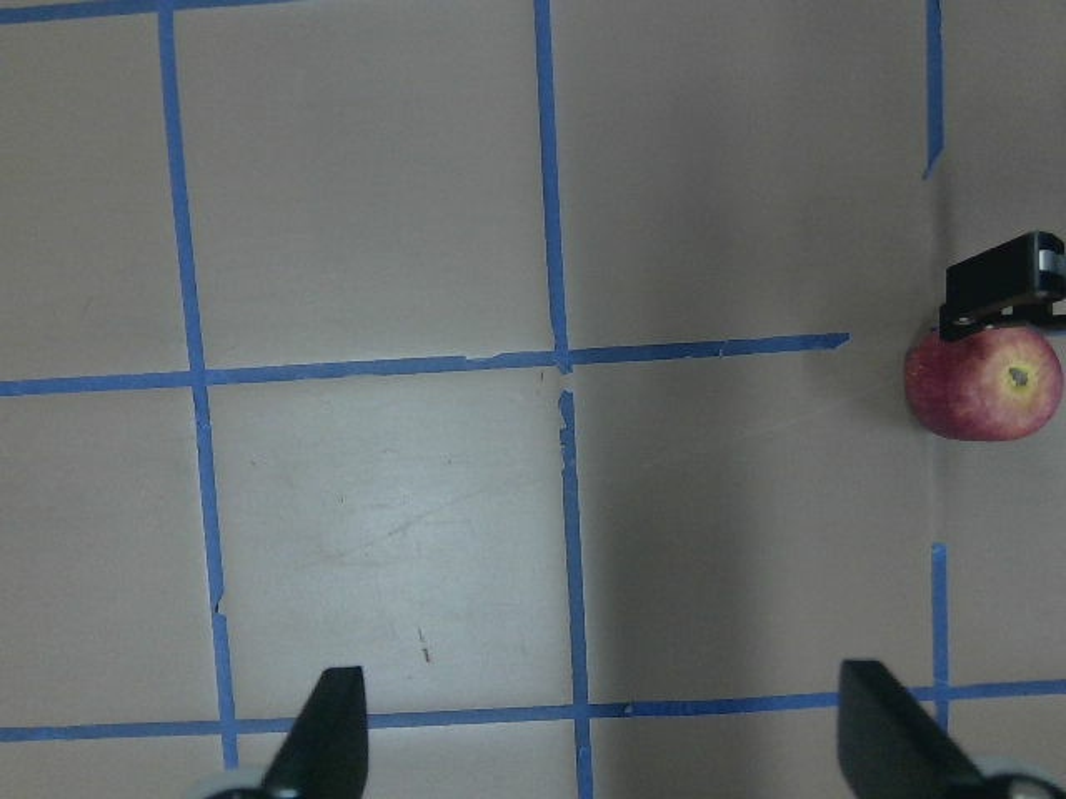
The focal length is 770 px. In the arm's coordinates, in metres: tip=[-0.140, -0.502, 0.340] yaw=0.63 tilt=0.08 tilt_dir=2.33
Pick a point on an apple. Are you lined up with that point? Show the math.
Apple: at (986, 387)
Going straight down, the gripper lands at: (566, 469)
Offset right in the image: about 0.237 m
Offset up in the image: about 0.050 m
Image right, in the arm's axes = (cos(yaw), sin(yaw)) = (cos(0.63), sin(0.63)) = (0.808, 0.589)
Image up, in the arm's axes = (-sin(yaw), cos(yaw)) = (-0.589, 0.808)
Move = offset right * image right + offset up * image up = 0.237 * (0.808, 0.589) + 0.050 * (-0.589, 0.808) = (0.162, 0.180) m
New position = tip + move = (-0.140, -0.502) + (0.162, 0.180) = (0.022, -0.322) m
Distance to move = sqrt(0.162^2 + 0.180^2) = 0.242 m
Lined up (within 0.02 m)? 0.242 >= 0.02, so no
